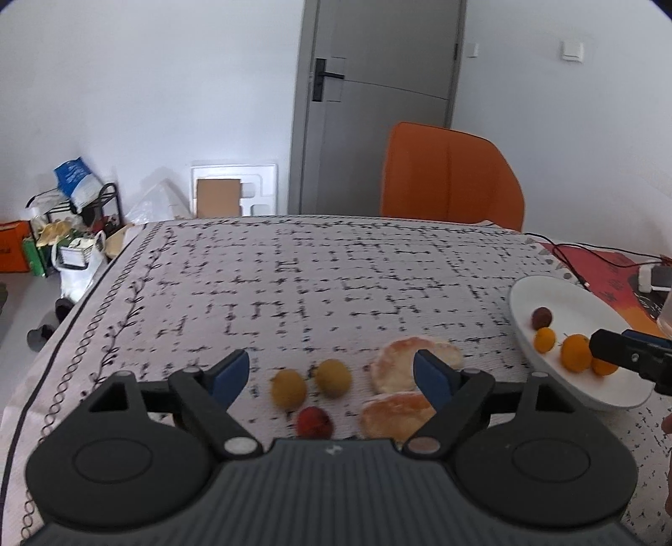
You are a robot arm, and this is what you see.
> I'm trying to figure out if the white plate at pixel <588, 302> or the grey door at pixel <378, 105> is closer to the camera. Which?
white plate
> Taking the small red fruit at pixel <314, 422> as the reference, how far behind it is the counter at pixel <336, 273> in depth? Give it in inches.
6.6
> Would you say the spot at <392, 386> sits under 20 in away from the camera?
yes
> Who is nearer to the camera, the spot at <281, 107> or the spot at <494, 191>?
spot at <494, 191>
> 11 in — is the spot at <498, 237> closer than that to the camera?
no
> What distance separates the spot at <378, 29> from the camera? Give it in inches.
46.9
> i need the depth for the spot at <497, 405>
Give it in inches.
3.3
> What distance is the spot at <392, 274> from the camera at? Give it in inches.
13.8
